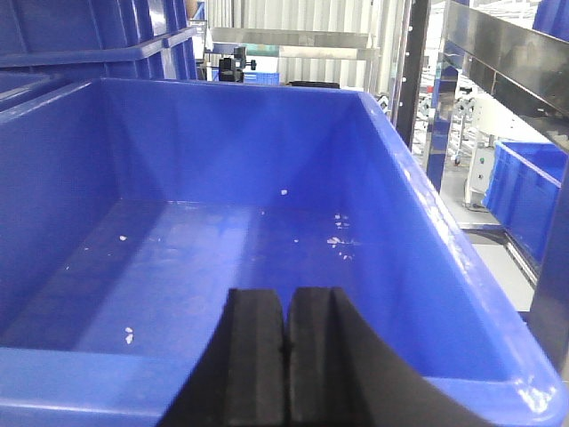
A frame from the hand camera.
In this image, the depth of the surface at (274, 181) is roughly 60.4 centimeters.
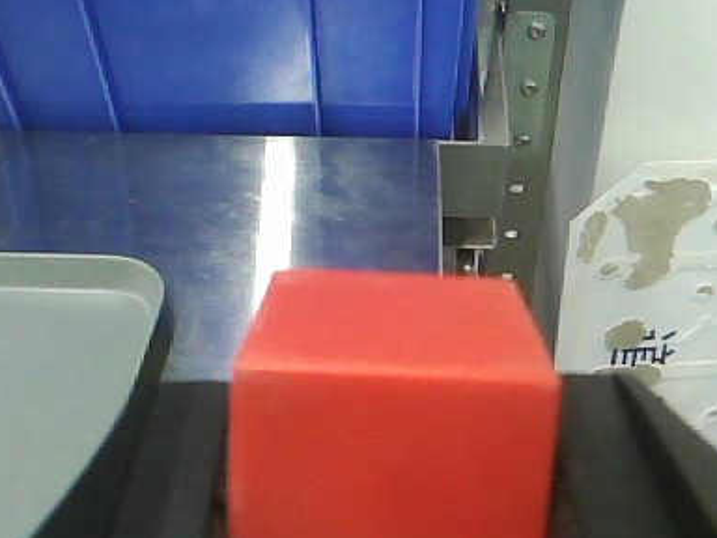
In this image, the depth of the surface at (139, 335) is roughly 45.3 centimeters.
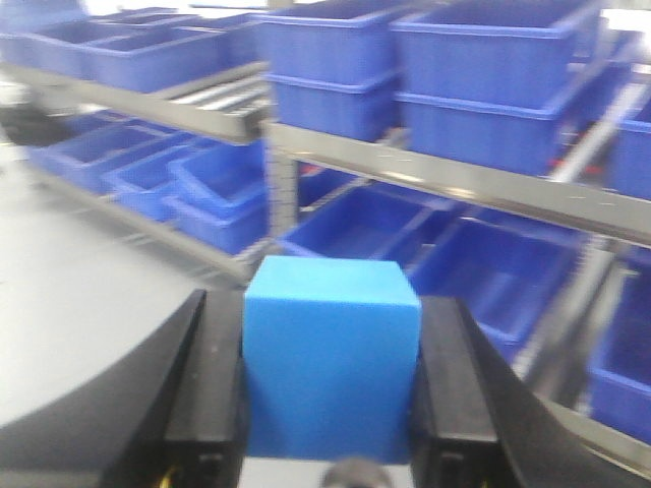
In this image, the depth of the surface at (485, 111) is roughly 101.1 centimeters.
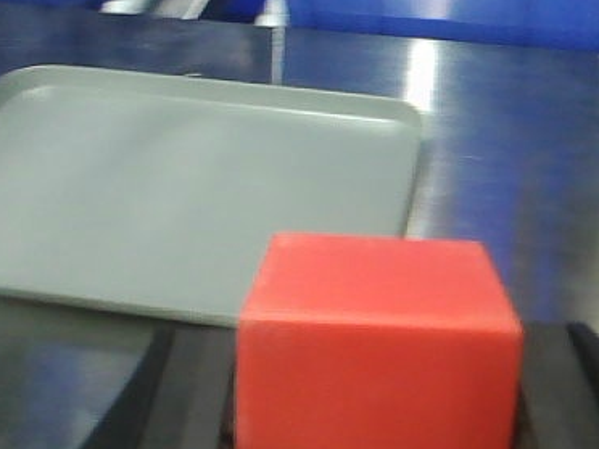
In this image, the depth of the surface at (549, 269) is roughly 47.7 centimeters.
